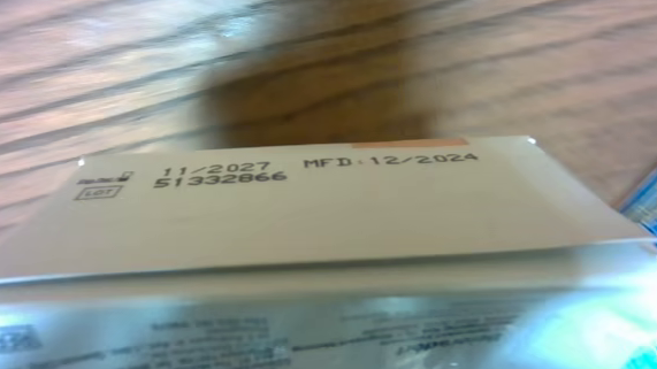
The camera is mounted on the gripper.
**Guess how far point x=452, y=133 is from the lens. A rough figure will do. Write numbers in words.**
Twelve centimetres.

**Guess how far point x=386, y=66 is from the lens. A rough figure will do. Write numbers in words.**
Eleven centimetres.

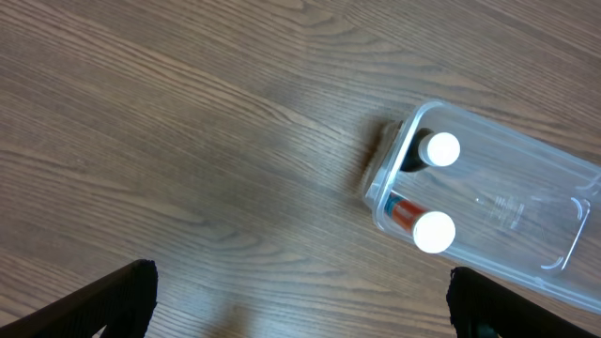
**Guess how far point x=485, y=62 is from the lens. A rough figure will do. Write numbers in words.**
Thirty-eight centimetres.

**Guess how far point x=135, y=308 is from the lens. A rough figure will do. Write numbers in words.**
Eight centimetres.

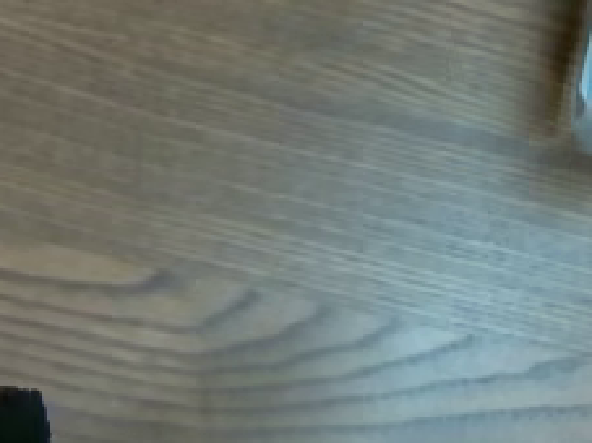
**Guess how far point x=84, y=175 is from the lens. A rough figure will do. Write numbers in words.**
Thirty-eight centimetres.

**Guess how far point x=134, y=115 is from the lens. A rough figure will do. Write numbers in words.**
Thirty-eight centimetres.

